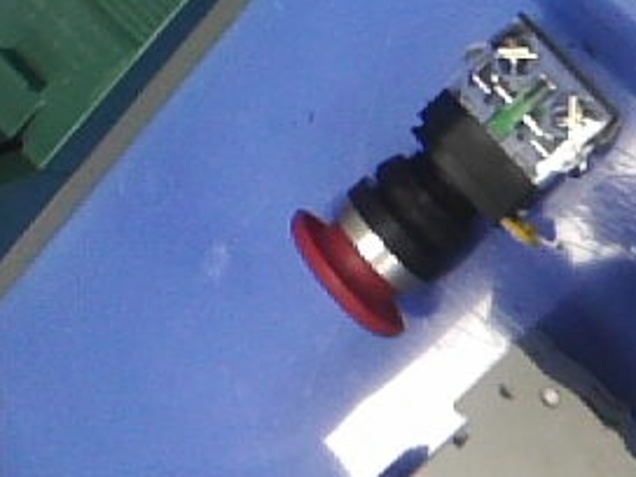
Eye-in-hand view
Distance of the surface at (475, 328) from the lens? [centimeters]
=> The distance between the lens and the surface at (475, 328) is 28.9 centimeters.
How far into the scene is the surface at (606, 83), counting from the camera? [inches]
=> The surface at (606, 83) has a depth from the camera of 11.0 inches.
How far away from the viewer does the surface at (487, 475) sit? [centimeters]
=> The surface at (487, 475) is at a depth of 25.3 centimeters.
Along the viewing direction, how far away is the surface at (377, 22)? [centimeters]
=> The surface at (377, 22) has a depth from the camera of 29.5 centimeters.
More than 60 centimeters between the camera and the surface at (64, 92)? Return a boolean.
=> False
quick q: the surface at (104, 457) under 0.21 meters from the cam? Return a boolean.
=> False
